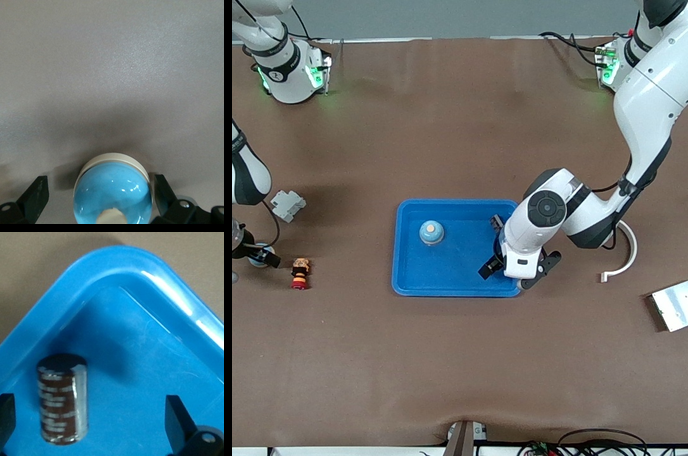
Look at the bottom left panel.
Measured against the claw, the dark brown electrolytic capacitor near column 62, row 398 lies left.
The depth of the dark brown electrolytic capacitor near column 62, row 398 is 13.5 centimetres.
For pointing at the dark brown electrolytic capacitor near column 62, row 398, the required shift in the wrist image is up.
